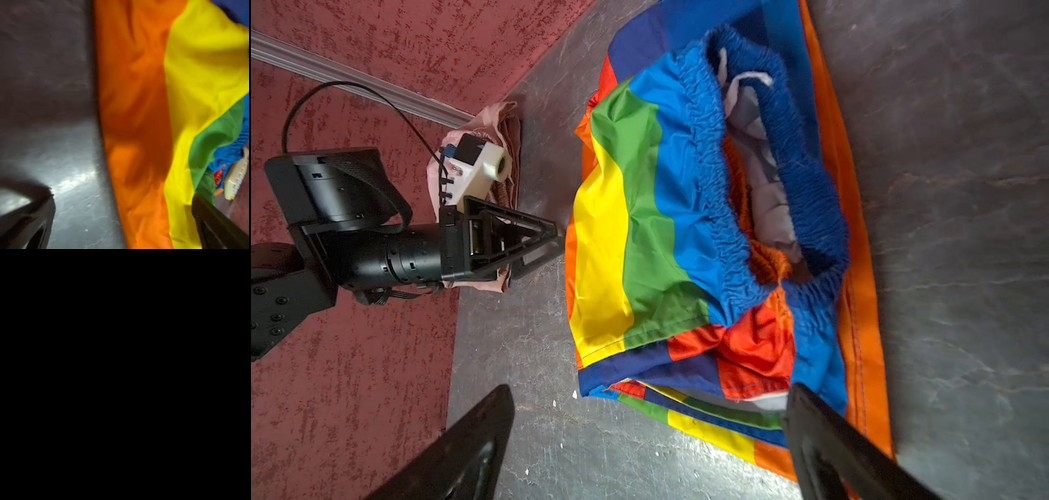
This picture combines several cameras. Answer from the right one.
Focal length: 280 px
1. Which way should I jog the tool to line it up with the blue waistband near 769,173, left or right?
Right, no doubt.
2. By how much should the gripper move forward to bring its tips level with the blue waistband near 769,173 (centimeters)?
Around 10.6 centimeters forward.
